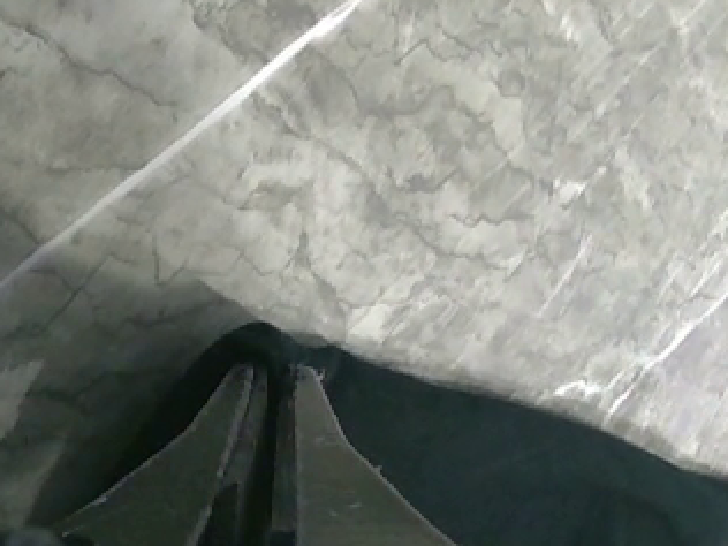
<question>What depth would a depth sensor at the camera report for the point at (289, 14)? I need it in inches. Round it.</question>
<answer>6 inches</answer>
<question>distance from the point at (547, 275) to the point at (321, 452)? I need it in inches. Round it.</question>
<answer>6 inches</answer>
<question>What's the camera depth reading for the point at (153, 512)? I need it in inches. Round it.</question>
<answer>3 inches</answer>
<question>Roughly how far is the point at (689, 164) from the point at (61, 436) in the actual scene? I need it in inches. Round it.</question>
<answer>9 inches</answer>
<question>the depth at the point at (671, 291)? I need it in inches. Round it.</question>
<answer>13 inches</answer>
